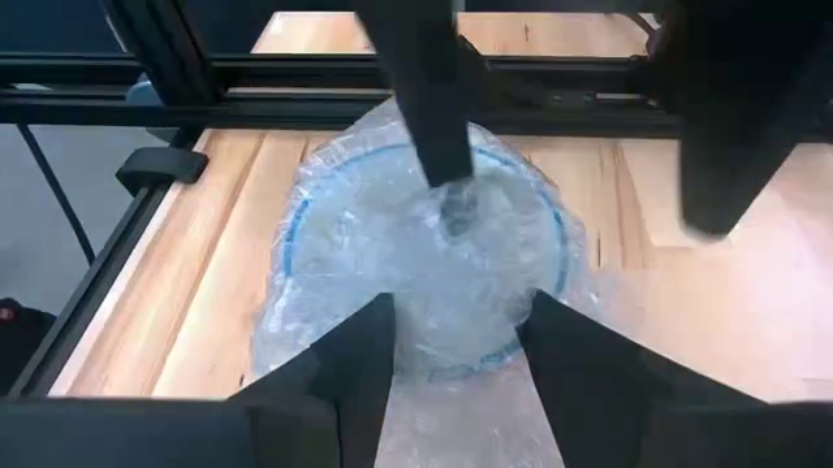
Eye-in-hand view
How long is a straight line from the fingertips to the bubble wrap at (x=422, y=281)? 12mm
